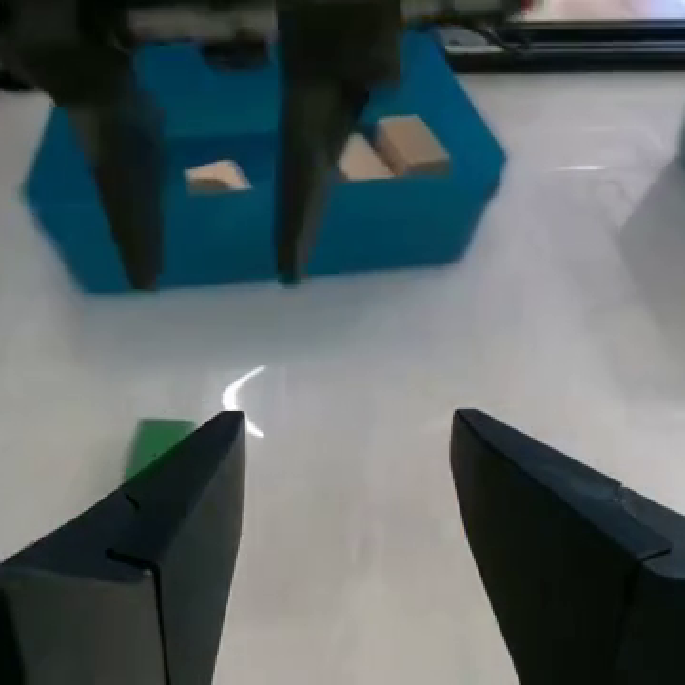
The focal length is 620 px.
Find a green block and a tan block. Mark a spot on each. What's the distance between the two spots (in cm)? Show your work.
Green block: pixel (162, 430), depth ≈ 27.6 cm
Tan block: pixel (408, 143), depth ≈ 40.4 cm
Difference in the image plane ≈ 21.2 cm
Depth difference = 40.4 - 27.6 = 12.8 cm
Distance = √(difference in the image plane² + depth difference²) = √(21.2² + 12.8²) = 24.8 cm
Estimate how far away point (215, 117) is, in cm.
45.4
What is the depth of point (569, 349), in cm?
32.3
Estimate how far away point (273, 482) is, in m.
0.273
